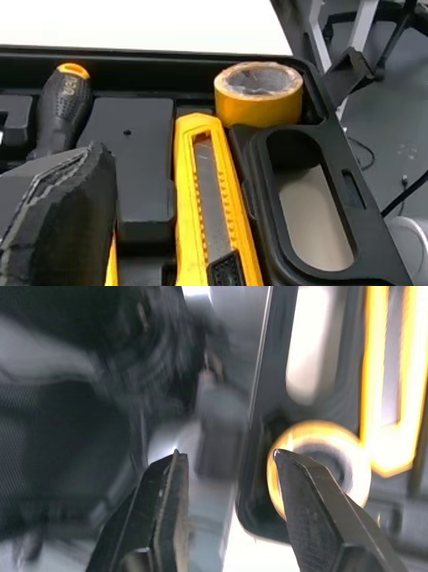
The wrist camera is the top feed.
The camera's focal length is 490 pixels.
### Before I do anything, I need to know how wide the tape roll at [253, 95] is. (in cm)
Close to 4.5 cm.

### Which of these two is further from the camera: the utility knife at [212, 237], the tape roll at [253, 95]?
Farther: the tape roll

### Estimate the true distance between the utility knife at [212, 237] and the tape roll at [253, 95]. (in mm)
The distance is about 85 mm.

